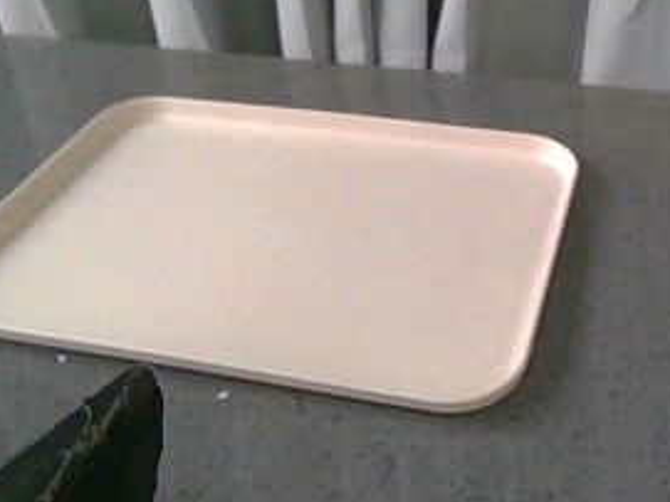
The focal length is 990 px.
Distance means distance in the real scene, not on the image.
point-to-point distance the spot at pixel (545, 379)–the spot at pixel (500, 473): 5.7 centimetres
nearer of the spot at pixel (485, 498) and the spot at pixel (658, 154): the spot at pixel (485, 498)
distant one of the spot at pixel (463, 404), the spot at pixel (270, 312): the spot at pixel (270, 312)
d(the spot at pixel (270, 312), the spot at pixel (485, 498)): 15.1 centimetres
